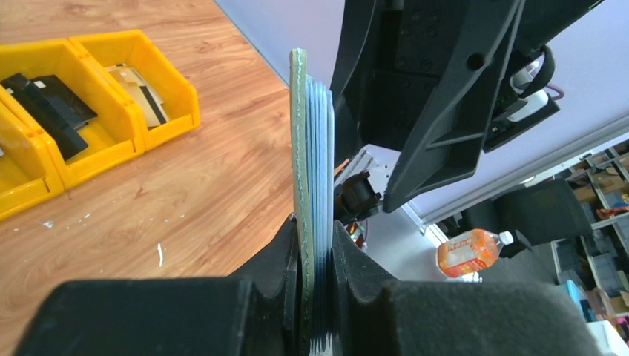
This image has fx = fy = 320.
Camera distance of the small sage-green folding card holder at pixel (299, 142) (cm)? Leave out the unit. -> 10.4
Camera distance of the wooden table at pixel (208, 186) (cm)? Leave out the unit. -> 56.4
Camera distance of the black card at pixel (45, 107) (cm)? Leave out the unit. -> 41.9
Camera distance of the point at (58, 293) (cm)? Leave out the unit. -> 3.4
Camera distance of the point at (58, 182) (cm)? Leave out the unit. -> 38.6
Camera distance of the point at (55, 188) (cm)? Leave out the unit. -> 38.6
